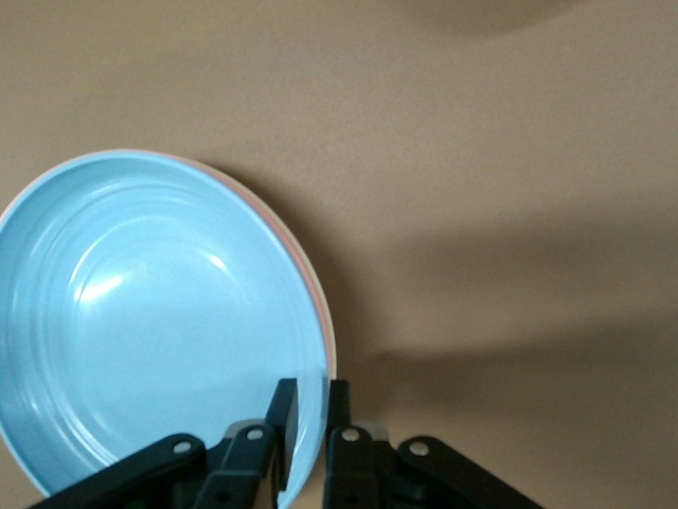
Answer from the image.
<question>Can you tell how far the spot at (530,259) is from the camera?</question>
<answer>It's roughly 19.0 centimetres from the lens.</answer>
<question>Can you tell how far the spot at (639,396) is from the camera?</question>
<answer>It's roughly 18.7 centimetres from the lens.</answer>
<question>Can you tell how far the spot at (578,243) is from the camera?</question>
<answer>It's roughly 18.5 centimetres from the lens.</answer>
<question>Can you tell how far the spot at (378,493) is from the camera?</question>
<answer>It's roughly 8.9 centimetres from the lens.</answer>
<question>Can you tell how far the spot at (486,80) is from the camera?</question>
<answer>It's roughly 18.5 centimetres from the lens.</answer>
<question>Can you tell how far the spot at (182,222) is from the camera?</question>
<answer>It's roughly 20.6 centimetres from the lens.</answer>
